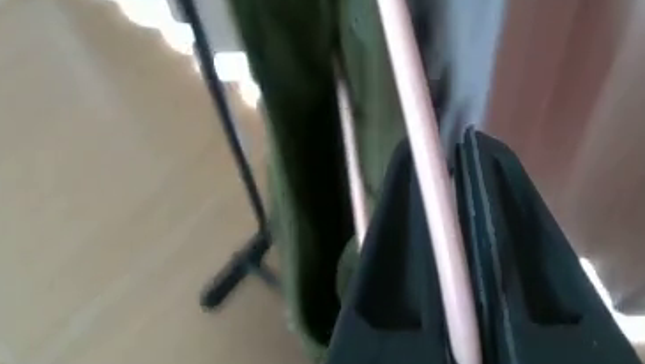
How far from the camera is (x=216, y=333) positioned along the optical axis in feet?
3.849

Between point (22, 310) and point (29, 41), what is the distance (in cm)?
75.9

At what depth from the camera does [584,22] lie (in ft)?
1.987

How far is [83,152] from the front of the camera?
1.444 metres

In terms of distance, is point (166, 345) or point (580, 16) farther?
point (166, 345)

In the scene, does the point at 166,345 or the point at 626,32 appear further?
the point at 166,345

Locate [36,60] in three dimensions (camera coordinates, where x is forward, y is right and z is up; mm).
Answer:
(1611, -736, 317)

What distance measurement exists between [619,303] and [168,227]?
3.090 ft

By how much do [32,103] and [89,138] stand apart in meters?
0.203

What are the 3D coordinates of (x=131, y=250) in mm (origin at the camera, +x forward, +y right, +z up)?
(1296, -399, -145)

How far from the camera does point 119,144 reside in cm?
144.0

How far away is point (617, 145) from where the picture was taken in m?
0.720

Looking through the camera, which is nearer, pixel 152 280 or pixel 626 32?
pixel 626 32

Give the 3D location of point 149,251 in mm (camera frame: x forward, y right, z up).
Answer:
(1288, -360, -148)

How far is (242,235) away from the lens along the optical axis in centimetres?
126.6

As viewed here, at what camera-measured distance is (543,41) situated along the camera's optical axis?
66.7 cm

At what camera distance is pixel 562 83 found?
69.9 cm

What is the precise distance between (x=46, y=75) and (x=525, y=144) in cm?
126.9

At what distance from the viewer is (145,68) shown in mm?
1534

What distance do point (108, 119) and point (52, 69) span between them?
0.808 ft

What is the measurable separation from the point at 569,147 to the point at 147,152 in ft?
3.233
